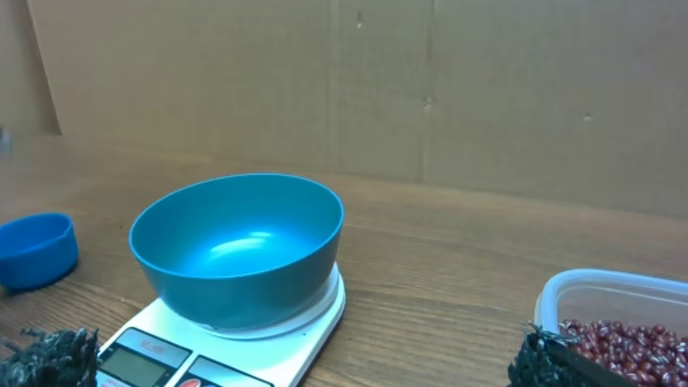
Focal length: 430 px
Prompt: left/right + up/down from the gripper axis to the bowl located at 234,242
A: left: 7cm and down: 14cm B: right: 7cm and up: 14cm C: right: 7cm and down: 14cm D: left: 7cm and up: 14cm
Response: A

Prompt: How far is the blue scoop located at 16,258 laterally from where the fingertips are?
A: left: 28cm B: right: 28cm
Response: A

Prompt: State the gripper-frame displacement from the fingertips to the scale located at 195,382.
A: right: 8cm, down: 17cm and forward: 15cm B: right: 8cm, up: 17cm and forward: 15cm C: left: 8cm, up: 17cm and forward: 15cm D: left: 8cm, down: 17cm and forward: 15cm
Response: D

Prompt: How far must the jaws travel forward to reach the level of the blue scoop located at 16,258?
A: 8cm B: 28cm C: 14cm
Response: B

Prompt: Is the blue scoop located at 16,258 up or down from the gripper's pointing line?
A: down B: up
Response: A

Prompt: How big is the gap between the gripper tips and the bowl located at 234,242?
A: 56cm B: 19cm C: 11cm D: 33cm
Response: D

